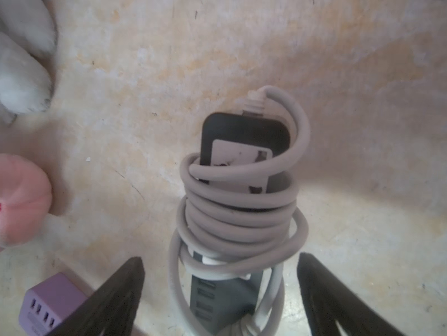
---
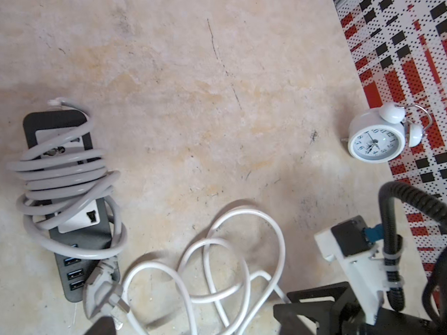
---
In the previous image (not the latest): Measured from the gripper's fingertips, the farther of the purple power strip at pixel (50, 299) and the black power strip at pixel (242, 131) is the purple power strip.
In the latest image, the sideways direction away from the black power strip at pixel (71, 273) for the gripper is right.
